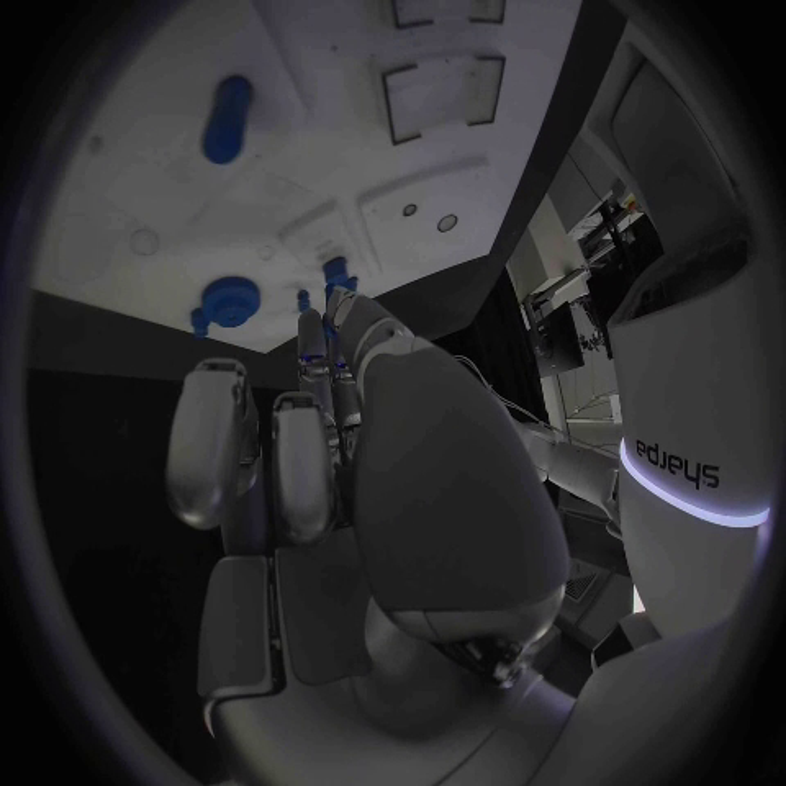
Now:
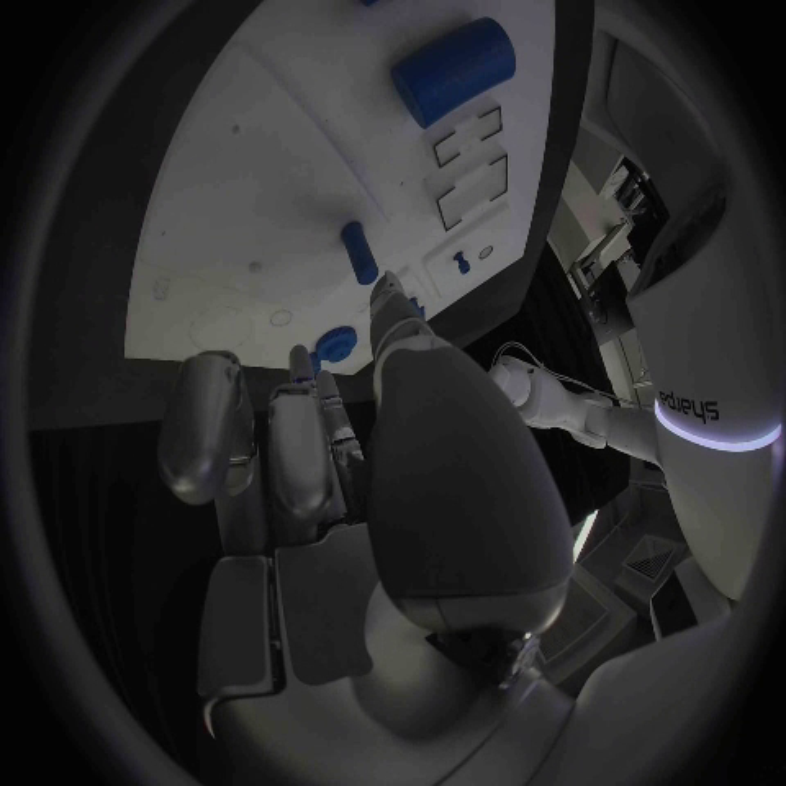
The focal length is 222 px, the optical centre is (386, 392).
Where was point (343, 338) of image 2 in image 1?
[236, 293]
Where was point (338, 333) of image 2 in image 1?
[229, 284]
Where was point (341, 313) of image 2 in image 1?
[234, 257]
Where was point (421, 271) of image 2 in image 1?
[355, 217]
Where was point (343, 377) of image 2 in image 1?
[250, 353]
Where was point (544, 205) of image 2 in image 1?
[527, 193]
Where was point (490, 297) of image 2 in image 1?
[441, 294]
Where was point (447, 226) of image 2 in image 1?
[397, 139]
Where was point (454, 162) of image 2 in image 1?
[421, 31]
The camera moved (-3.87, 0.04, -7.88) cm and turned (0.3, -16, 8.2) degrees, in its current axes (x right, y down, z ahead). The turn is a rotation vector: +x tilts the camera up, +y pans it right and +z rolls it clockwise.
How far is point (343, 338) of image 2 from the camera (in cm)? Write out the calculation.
Match in image 1: (236, 293)
Lens distortion: too large to triangulate
Depth ≈ 28.3 cm
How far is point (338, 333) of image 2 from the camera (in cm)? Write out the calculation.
Match in image 1: (229, 284)
Lens distortion: too large to triangulate
Depth ≈ 27.5 cm
